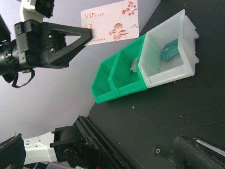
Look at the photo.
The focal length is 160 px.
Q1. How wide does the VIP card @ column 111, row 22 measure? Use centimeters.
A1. Around 5.4 centimeters

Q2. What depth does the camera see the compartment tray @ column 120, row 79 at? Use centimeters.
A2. Around 53.6 centimeters

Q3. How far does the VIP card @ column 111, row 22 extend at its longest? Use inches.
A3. Around 3.3 inches

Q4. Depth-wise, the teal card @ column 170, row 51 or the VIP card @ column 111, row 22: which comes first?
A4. The VIP card

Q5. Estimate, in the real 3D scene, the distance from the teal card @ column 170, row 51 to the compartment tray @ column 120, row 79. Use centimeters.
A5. Around 17.3 centimeters

